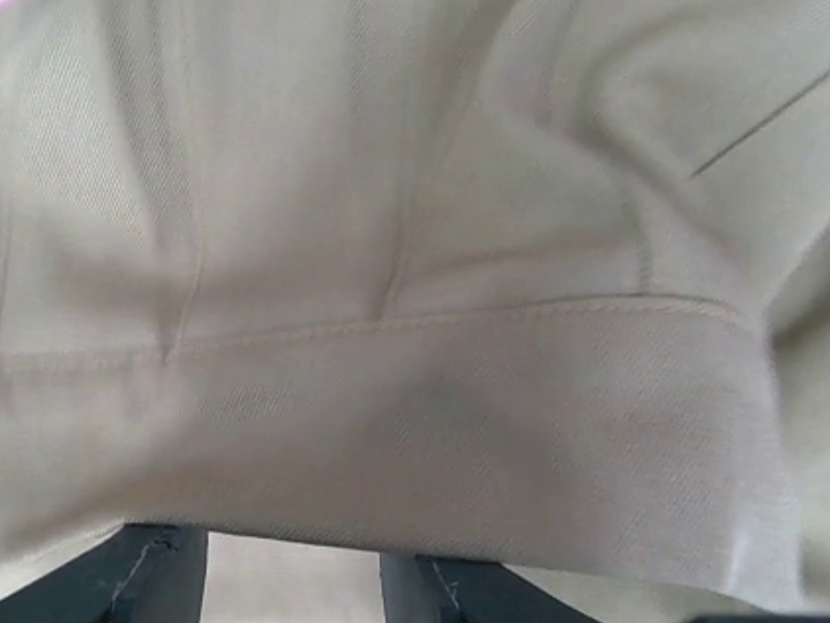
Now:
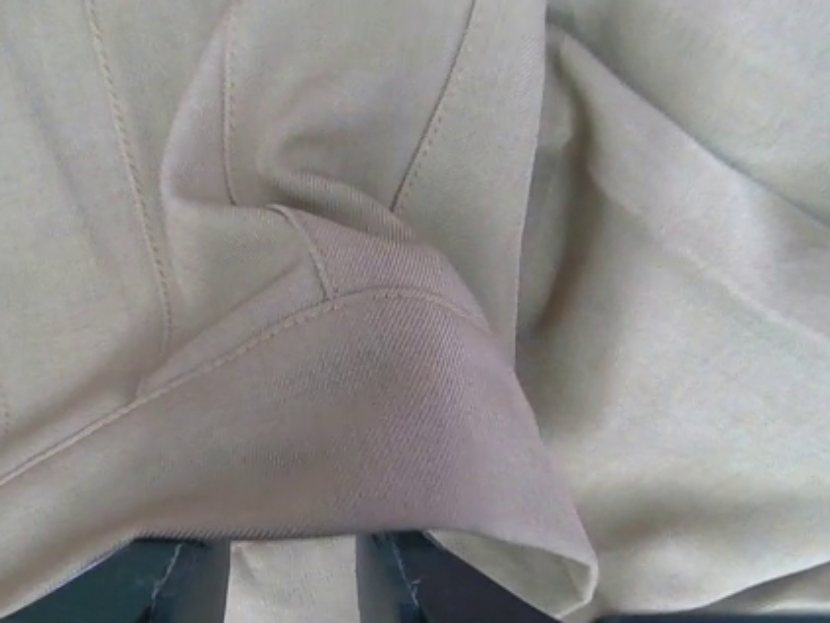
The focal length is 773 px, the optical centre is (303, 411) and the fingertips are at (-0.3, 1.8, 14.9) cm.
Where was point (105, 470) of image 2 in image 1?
[338, 384]
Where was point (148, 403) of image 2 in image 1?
[402, 329]
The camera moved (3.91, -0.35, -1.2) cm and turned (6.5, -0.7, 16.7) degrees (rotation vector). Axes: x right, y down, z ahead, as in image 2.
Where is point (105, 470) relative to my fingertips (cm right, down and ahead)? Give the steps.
Match in image 1: (338, 384)
Lens distortion: small
Without the rotation = (338, 384) rotated by (-6.5, 0.7, -16.7) degrees = (351, 460)
Shift in x = 351 - 105 = 246 px
Pixels from centre = 351 - 303 = 48 px
Depth = (focal length * move right - pixels from centre * move ahead) / shift = (773 * 3.91 - 48 * (-1.2)) / 246 = (3022.43 - (-57.6)) / 246 = 3080.03 / 246 = 12.5 cm
Right of the camera = (x - centre x) * depth / focal length = (105 - 303) * 12.5 / 773 = -3.2 cm
Down from the camera = (y - centre y) * depth / focal length = (470 - 411) * 12.5 / 773 = 1.0 cm
Offset = (right, down, depth) - fingertips = (-3.2, 1.0, 12.5) - (-0.3, 1.8, 14.9) = (-2.9, -0.8, -2.4) cm
Between the fingers? no
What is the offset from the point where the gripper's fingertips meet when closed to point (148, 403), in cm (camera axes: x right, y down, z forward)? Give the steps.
Match in image 1: (402, 329)
Lens distortion: small
Without the rotation = (402, 329) rotated by (-6.5, 0.7, -16.7) degrees = (396, 390)
Shift in x = 396 - 148 = 248 px
Pixels from centre = 396 - 303 = 93 px
Depth = (focal length * move right - pixels from centre * move ahead) / shift = (773 * 3.91 - 93 * (-1.2)) / 248 = (3022.43 - (-111.6)) / 248 = 3134.03 / 248 = 12.6 cm
Right of the camera = (x - centre x) * depth / focal length = (148 - 303) * 12.6 / 773 = -2.5 cm
Down from the camera = (y - centre y) * depth / focal length = (403 - 411) * 12.6 / 773 = -0.1 cm
Offset = (right, down, depth) - fingertips = (-2.5, -0.1, 12.6) - (-0.3, 1.8, 14.9) = (-2.2, -1.9, -2.3) cm
Between the fingers? no
